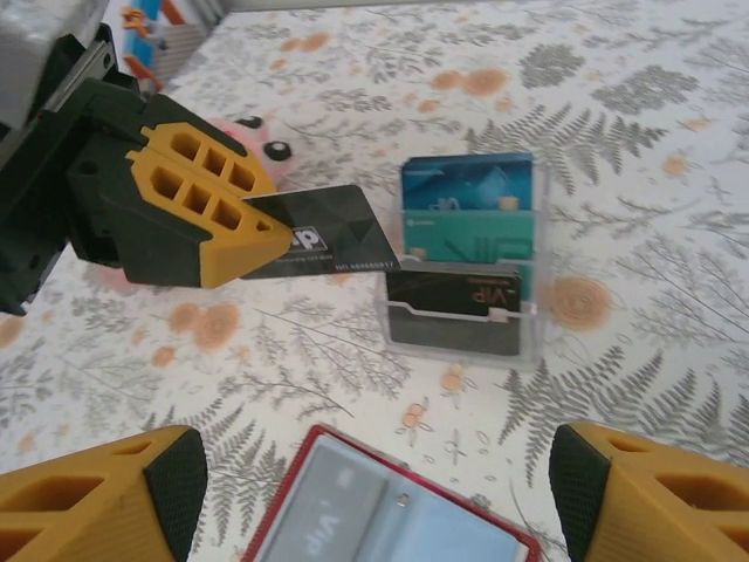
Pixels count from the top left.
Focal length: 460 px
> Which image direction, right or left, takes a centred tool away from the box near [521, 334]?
Left
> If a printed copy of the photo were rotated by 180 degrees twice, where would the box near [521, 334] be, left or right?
Right
